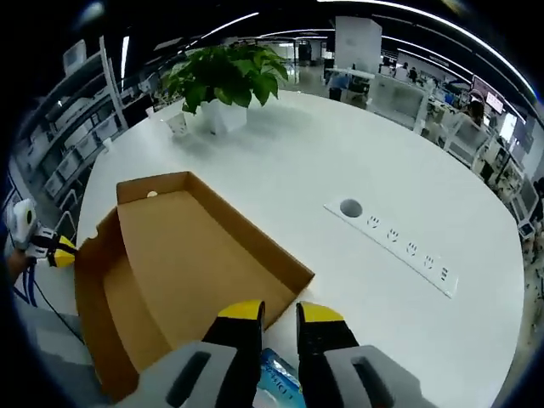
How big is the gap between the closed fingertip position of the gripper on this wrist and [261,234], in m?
0.105

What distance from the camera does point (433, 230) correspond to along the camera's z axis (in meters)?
0.256

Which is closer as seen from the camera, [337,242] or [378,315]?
[378,315]

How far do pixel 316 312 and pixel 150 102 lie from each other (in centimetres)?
276.6

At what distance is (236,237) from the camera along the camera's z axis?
249 millimetres

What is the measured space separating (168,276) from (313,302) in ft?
0.569

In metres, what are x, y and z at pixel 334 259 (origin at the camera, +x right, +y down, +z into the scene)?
(0.076, 0.059, 0.242)

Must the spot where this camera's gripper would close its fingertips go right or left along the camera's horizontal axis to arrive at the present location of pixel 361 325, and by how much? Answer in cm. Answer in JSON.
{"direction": "right", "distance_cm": 9.1}

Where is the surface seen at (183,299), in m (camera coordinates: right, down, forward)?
(-0.094, 0.079, 0.142)

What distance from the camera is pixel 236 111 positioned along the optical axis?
46.4 centimetres

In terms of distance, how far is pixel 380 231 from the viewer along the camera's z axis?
26.5 cm

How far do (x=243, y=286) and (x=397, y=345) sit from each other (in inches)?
8.60

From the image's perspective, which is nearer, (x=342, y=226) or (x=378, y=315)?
(x=378, y=315)

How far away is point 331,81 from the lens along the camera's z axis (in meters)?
2.933

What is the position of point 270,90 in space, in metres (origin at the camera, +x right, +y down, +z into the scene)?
(-0.025, -0.327, 0.375)

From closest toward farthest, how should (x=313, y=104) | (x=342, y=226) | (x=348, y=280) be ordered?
(x=348, y=280), (x=342, y=226), (x=313, y=104)

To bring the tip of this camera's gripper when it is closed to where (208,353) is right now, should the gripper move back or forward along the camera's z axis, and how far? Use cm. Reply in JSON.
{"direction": "back", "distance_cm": 7.6}

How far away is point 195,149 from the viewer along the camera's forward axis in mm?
464

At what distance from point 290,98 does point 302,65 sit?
16.967 ft

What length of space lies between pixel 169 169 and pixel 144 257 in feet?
1.117

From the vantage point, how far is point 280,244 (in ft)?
0.860

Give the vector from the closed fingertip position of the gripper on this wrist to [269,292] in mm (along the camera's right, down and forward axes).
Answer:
(-24, 29, 63)

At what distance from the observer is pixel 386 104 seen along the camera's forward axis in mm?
1148

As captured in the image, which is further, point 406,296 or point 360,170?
point 360,170

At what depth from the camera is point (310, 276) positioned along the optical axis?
0.188 meters

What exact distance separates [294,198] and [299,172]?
7.4cm

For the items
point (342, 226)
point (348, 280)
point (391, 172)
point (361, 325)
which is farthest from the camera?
point (391, 172)
